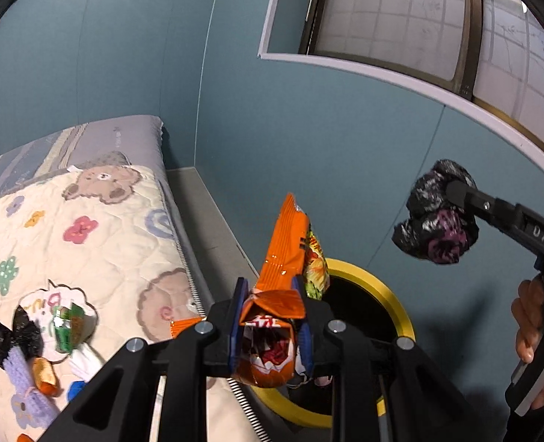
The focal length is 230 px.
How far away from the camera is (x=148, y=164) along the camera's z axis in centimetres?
67.1

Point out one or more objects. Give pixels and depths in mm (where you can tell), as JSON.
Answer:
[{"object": "window", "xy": [398, 24]}, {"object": "yellow-rimmed trash bin", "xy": [387, 291], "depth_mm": 345}, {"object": "green wrapper", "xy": [69, 326]}, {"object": "orange snack bag", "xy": [285, 258], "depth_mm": 138}, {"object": "blue wall", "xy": [342, 154], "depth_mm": 492}, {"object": "bed quilt", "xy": [94, 250], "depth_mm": 318}]

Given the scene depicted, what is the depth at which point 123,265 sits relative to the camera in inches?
12.37

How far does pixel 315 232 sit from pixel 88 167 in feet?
2.30

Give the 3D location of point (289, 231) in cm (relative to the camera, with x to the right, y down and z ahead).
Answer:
(1.2, 0.7, 15.2)

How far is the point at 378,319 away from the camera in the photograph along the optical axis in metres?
0.34

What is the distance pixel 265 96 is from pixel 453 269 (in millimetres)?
742

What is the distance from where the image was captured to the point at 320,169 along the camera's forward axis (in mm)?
566

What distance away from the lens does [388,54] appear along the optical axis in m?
0.46

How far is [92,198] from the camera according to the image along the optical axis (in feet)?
1.34

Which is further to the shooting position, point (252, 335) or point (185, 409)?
point (252, 335)

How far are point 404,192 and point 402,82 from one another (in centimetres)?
21.6

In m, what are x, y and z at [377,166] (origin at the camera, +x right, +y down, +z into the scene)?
(0.214, -0.111, 0.421)

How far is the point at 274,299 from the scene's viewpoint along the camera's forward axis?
0.10 meters

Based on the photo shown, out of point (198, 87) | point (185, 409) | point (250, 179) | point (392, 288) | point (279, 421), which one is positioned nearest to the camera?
point (185, 409)

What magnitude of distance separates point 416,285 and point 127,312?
50.8cm

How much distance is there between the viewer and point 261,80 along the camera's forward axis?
0.71 m

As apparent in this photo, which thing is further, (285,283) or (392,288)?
(392,288)
